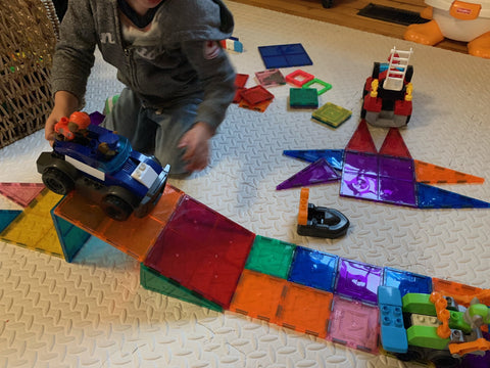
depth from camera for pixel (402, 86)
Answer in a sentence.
From where the picture was taken, pixel (402, 86) is about 130.3 centimetres away.
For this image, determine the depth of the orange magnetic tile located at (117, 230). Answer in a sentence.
From the viewpoint of this photo, the orange magnetic tile located at (117, 230) is 99.5 centimetres away.
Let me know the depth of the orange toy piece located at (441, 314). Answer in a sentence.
The range from the camera to the orange toy piece located at (441, 314) is 90.5 centimetres.
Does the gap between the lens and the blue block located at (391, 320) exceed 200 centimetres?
No.
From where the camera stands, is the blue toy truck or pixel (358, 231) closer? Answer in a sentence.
In the depth comparison of the blue toy truck and pixel (358, 231), the closer one is the blue toy truck.
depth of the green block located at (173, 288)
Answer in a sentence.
In camera coordinates, the green block located at (173, 288) has a depth of 100.9 centimetres.
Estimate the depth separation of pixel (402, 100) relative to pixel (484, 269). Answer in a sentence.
The distance from the camera to pixel (402, 100) exceeds that to pixel (484, 269) by 23.9 centimetres.
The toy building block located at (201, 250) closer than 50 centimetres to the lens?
No.
